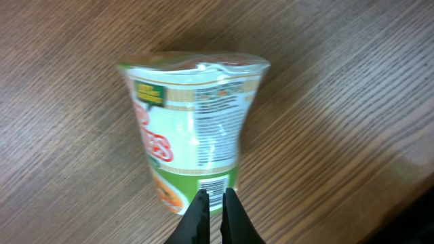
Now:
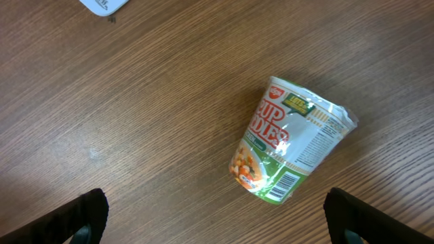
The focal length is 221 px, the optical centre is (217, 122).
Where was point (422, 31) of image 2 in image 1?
out of view
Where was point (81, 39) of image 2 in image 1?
out of view
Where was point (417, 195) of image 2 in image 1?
[352, 138]
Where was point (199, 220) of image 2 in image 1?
[101, 224]
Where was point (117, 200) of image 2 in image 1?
out of view
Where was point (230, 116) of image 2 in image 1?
[99, 86]
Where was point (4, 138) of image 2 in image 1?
out of view
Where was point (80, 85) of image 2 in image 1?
out of view
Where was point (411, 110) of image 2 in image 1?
[344, 37]
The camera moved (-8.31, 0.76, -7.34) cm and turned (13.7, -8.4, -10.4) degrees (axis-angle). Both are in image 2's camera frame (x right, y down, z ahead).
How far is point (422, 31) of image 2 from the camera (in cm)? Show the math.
In image 1: out of view, so can't triangulate
Depth ≈ 26.8 cm
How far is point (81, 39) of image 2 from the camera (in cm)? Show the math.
In image 1: out of view, so can't triangulate
Depth ≈ 26.6 cm
